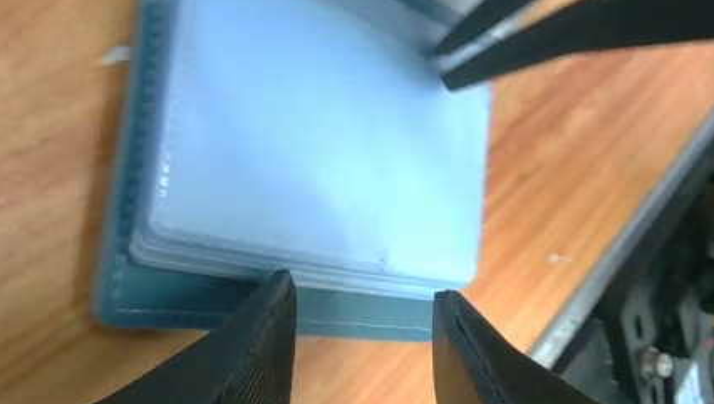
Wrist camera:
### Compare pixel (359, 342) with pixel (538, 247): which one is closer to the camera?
pixel (359, 342)

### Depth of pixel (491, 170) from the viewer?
about 217 millimeters

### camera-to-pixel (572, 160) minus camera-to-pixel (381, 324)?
about 78 millimeters

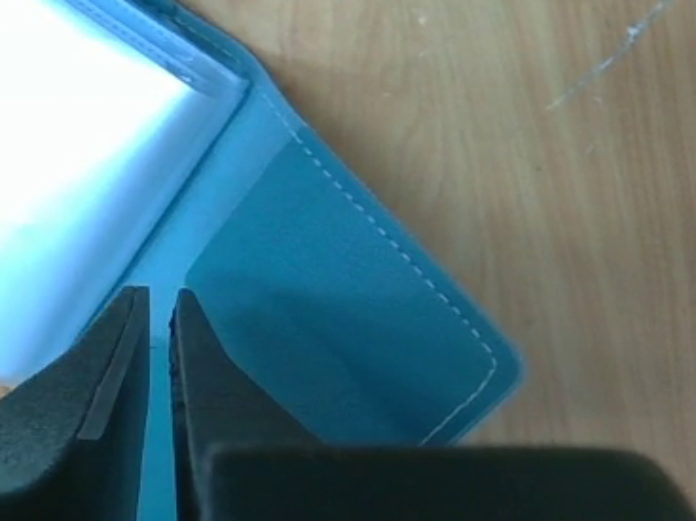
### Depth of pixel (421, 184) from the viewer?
about 173 millimeters

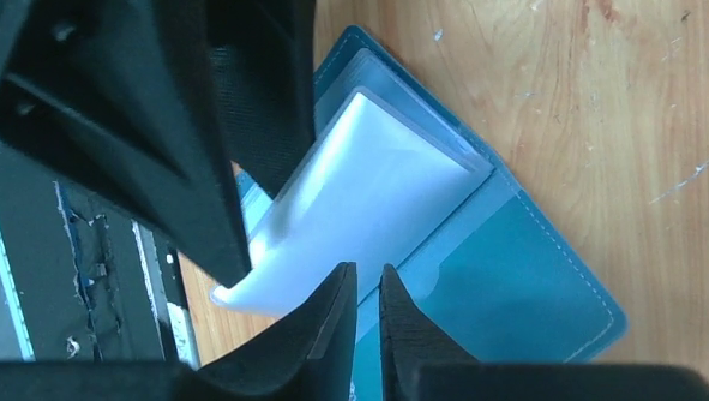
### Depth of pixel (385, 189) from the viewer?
about 189 millimeters

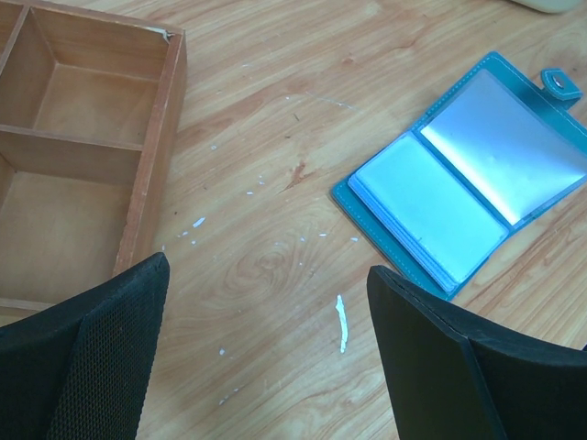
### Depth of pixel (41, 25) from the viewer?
about 227 millimeters

